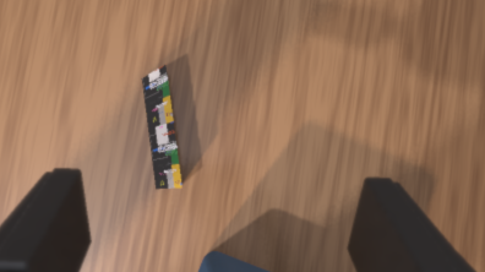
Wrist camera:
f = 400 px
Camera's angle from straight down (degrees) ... 11°
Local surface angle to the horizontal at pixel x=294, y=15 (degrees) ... 0°
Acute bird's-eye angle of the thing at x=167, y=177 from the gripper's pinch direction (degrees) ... 80°
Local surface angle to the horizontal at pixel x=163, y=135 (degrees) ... 61°
